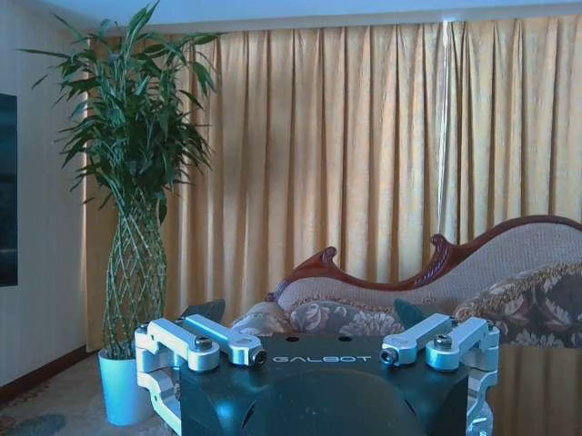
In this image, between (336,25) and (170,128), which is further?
(336,25)

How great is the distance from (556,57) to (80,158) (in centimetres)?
322.7

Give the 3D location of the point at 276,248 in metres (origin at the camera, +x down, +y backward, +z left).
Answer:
(0.175, -2.496, 0.110)

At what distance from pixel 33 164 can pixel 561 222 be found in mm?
2956

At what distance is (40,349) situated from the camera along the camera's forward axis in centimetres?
223.3

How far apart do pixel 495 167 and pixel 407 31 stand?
1.070 meters

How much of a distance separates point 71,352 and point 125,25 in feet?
7.315

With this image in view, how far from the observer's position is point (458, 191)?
7.673 ft

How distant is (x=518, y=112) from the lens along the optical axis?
231.2cm

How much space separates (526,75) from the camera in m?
2.307

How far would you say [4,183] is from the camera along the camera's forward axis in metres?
1.722

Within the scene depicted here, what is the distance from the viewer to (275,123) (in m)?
2.469

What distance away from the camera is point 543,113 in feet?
7.528

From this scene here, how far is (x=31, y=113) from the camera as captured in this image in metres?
2.134

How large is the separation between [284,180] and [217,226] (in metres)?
0.567

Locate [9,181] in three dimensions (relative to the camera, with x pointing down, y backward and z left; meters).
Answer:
(-0.207, -1.738, 1.387)

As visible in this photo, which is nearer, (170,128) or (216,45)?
(170,128)

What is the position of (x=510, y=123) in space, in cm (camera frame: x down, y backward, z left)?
(-65.5, -231.8, -142.1)

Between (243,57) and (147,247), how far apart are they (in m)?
1.486

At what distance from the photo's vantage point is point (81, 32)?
2300 mm
